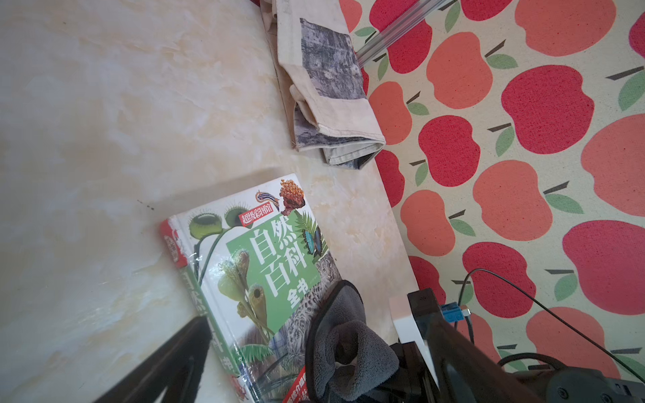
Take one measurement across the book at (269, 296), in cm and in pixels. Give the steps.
Real span ≈ 19.2 cm
Edges: (225, 197), (304, 371)
Span in the image = √((304 - 225)² + (371 - 197)²) = 191 px
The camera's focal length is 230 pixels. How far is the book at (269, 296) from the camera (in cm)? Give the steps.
Distance = focal length × real span / span in the image = 230 × 19.2 / 191 = 23.1 cm
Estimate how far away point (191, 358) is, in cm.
8.2
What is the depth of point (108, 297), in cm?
16.6
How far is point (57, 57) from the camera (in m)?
0.186
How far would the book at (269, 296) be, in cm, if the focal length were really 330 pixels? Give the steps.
Distance = focal length × real span / span in the image = 330 × 19.2 / 191 = 33.2 cm
